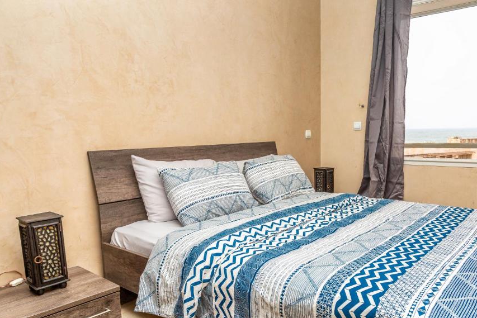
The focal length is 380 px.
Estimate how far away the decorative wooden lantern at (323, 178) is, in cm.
388.5
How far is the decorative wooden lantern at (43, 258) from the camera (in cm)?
182.7
